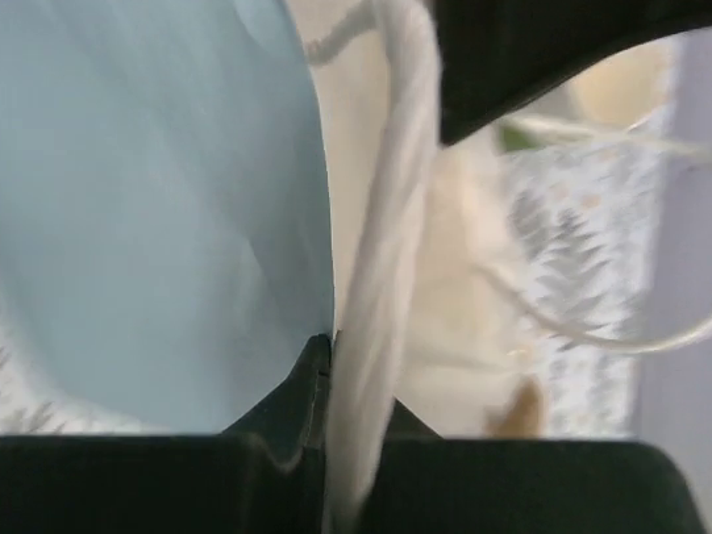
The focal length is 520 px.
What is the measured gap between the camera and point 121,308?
38.6cm

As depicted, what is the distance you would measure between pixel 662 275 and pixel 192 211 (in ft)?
1.796

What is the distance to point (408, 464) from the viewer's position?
3.3 cm

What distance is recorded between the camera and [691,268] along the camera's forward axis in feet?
1.970

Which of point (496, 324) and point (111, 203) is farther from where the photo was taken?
point (496, 324)

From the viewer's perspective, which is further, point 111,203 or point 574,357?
point 574,357

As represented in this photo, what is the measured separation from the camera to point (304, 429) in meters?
0.082

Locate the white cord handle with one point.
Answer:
(378,224)

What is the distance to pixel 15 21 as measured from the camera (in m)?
0.322

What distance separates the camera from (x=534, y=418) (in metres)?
0.485

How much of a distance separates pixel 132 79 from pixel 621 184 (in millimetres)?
523

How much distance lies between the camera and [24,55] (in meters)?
0.330

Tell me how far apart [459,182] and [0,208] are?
0.383m

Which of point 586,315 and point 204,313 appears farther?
point 586,315

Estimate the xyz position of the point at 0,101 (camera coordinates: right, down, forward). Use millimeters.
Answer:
(-237, -110, 337)

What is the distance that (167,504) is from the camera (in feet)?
0.100

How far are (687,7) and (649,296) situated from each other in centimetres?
57.4

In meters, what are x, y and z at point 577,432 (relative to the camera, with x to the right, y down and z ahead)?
(0.249, 0.186, 0.582)
